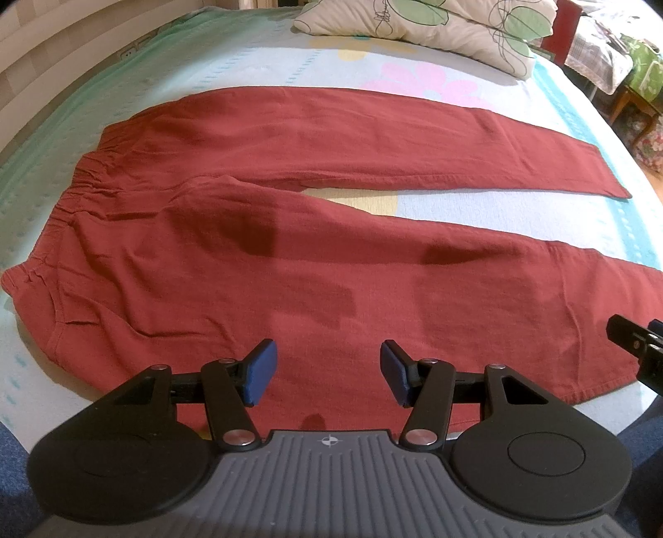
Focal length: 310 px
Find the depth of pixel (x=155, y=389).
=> Looks like 7.6 cm.
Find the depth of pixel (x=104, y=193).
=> Looks like 25.0 cm.
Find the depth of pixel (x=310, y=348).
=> Looks like 21.0 cm.
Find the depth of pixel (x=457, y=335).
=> Looks like 22.2 cm.
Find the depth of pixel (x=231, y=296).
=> Looks like 21.8 cm.
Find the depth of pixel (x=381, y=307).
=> Looks like 22.9 cm.
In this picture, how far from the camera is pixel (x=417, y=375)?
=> It's 10.1 cm away.
